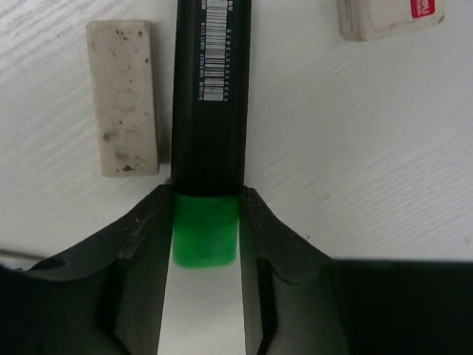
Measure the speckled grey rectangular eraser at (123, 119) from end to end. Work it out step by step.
Physical span ~ 5.2 cm
Edges: (117, 21), (127, 175)
Apparent span = sqrt((127 - 117)**2 + (175 - 21)**2) = 154 px
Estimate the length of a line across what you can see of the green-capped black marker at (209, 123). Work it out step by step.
Physical span ~ 2.6 cm
Edges: (173, 122), (246, 125)
Apparent span = sqrt((246 - 173)**2 + (125 - 122)**2) = 73 px
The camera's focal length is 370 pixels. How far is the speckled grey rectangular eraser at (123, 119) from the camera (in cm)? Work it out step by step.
Distance from the camera = focal length * physical span / apparent span = 370 * 5.2 / 154 = 12.5 cm
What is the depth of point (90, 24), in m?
0.119
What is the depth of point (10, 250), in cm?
15.2
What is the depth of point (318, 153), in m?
0.150
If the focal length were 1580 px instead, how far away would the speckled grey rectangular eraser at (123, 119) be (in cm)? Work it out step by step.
Distance from the camera = focal length * physical span / apparent span = 1580 * 5.2 / 154 = 53.4 cm
